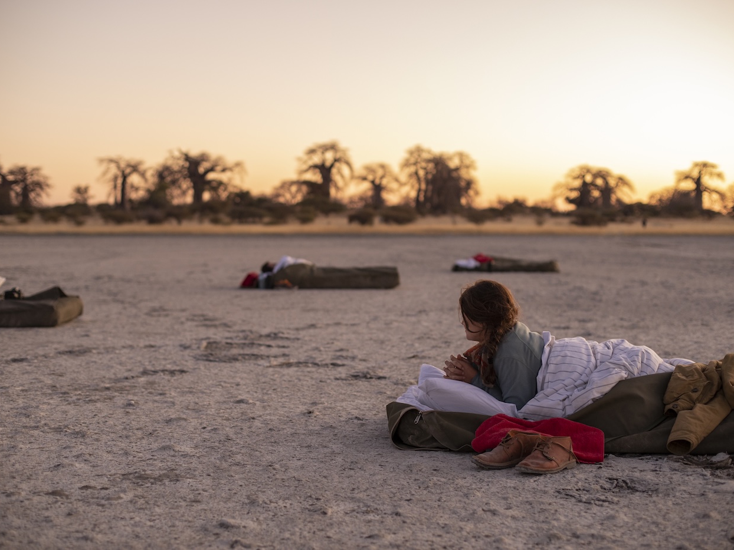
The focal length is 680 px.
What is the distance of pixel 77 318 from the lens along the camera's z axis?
7996mm

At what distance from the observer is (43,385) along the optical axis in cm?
482

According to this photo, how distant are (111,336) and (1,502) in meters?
4.28

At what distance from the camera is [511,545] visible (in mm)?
2396

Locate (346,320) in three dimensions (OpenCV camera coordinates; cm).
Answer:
(-24, 54, 804)

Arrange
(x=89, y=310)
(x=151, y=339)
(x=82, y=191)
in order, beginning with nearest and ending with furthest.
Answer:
(x=151, y=339) < (x=89, y=310) < (x=82, y=191)

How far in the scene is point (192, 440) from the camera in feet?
12.0

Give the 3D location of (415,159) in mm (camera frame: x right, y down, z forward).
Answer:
(4315, -10252, 60000)

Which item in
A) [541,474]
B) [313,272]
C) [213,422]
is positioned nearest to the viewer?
[541,474]

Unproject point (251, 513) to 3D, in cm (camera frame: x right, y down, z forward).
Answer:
(-46, 95, 270)

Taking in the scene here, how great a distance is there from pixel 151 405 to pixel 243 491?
168 centimetres

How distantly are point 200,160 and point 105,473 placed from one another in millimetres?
52958

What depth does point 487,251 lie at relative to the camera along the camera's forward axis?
72.8 feet

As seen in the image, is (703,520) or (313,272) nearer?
(703,520)

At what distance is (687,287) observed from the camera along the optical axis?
37.3 ft

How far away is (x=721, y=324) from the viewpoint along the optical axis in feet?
24.9

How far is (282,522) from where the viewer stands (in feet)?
8.59

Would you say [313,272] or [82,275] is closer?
[313,272]

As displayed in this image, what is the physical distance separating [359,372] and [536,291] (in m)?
6.13

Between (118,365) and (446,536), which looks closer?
(446,536)

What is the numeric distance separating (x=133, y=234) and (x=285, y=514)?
33.6m

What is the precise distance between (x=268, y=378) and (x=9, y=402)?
177 centimetres

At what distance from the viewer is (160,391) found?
4.73 meters
